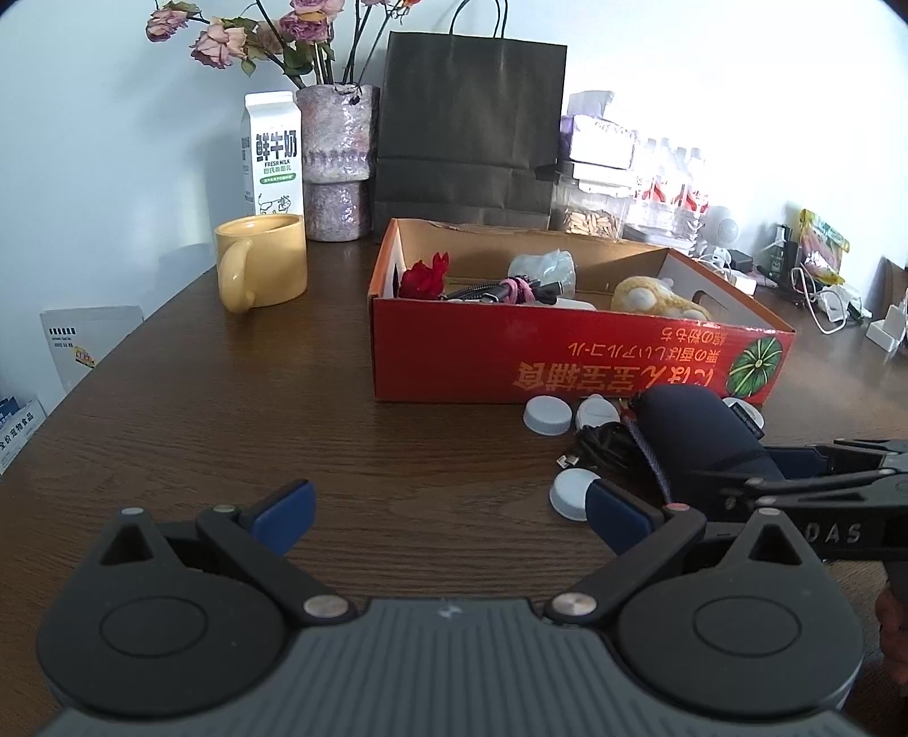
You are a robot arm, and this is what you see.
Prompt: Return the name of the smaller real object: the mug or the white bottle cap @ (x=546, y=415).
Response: the white bottle cap

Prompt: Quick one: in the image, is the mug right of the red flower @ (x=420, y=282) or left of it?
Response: left

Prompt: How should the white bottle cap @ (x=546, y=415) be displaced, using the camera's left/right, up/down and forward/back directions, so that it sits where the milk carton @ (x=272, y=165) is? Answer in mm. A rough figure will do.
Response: 297 mm to the left, 308 mm up, 228 mm forward

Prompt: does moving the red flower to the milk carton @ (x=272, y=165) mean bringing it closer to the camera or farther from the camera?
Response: farther

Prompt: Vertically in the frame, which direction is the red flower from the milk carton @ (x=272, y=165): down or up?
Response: down

